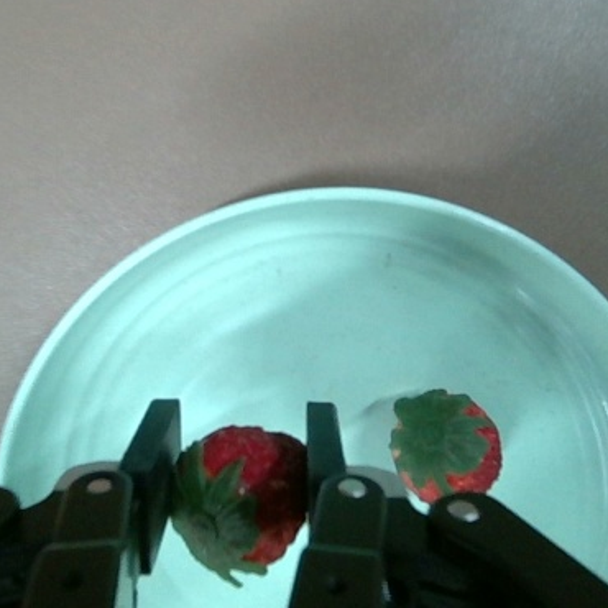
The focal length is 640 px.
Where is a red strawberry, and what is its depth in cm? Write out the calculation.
Pixel: (446, 444)
Opposite edges: (393, 455), (496, 432)
Size in the image = sqrt((496 - 393)^2 + (455 - 432)^2) = 106 px
Real size ≈ 2.9 cm
Distance from the camera = focal length * real size / size in the image = 640 * 2.9 / 106 = 17.5 cm
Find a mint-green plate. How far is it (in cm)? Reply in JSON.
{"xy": [359, 299], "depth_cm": 19.3}
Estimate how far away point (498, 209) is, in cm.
19.8
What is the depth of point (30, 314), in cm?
20.3
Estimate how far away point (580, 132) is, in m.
0.196
